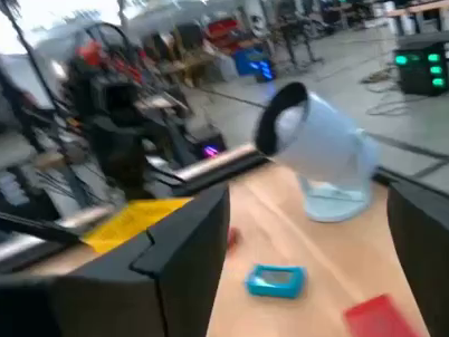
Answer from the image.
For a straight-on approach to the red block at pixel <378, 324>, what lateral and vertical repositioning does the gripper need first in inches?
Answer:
2.8 right; 7.6 down
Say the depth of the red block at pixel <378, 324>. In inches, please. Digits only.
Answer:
11.7
